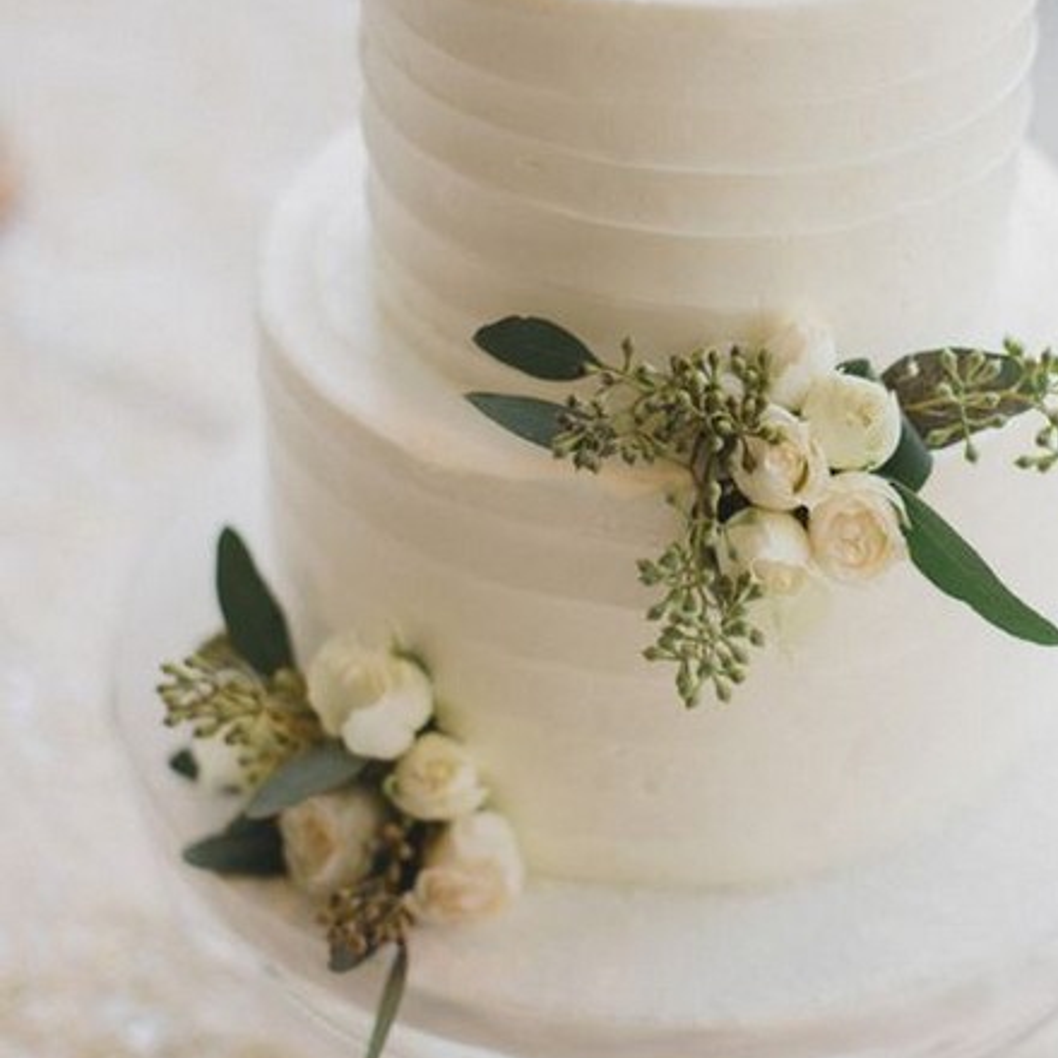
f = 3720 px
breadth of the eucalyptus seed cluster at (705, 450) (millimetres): 39
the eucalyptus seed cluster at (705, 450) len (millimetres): 83
